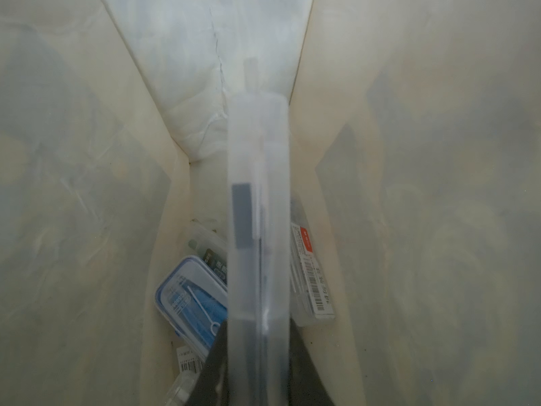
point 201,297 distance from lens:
18.7 centimeters
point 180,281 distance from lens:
19.1 centimeters
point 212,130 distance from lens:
25.2 centimeters
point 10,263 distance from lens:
8.3 centimeters
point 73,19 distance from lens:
9.6 centimeters
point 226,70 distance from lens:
18.4 centimeters
